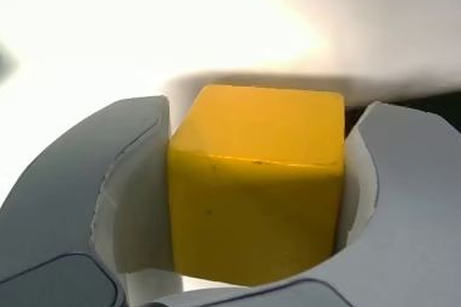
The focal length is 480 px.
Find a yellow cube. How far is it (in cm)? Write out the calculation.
Position in the image: (285, 202)
Edge pixels: (168, 181), (341, 191)
Size in the image = √((341 − 168)² + (191 − 181)²) = 173 px
Actual size ≈ 3.8 cm
Depth = focal length × actual size ÷ size in the image = 480 × 3.8 ÷ 173 = 10.5 cm
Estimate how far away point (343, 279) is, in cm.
6.3
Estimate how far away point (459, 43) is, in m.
0.139
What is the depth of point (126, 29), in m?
0.166
